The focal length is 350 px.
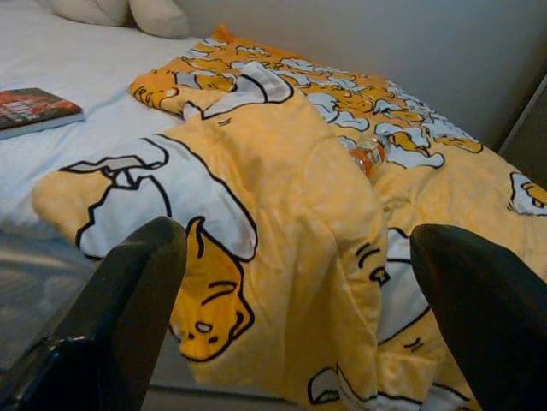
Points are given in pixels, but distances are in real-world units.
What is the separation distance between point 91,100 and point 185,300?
17.41 inches

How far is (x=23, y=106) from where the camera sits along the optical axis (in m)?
0.534

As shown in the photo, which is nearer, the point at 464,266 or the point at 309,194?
the point at 464,266

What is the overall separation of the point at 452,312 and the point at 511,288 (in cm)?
1.9

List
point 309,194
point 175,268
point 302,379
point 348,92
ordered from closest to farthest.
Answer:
point 175,268 < point 309,194 < point 302,379 < point 348,92

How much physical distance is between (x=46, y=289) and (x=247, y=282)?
0.830ft

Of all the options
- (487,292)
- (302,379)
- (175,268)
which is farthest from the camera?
(302,379)

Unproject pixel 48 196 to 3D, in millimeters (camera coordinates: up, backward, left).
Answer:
(8, -391, 255)

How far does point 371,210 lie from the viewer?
381 millimetres

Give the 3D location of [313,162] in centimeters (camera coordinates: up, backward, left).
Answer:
(5.0, -42.3, -4.8)

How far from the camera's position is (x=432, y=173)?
57.9 centimetres

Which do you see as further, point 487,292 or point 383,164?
point 383,164

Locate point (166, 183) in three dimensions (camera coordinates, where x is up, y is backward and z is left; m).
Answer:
(0.024, -0.418, 0.129)

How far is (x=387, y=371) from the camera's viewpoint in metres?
0.417

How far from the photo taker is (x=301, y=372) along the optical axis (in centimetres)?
46.5

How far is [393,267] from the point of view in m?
0.424

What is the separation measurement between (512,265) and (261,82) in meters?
0.534

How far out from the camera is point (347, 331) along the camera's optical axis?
39.0 centimetres

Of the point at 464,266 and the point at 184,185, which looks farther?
the point at 184,185

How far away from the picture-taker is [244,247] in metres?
0.406

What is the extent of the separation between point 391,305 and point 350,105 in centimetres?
58.1

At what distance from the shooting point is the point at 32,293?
1.402 ft

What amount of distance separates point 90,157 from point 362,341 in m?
0.399
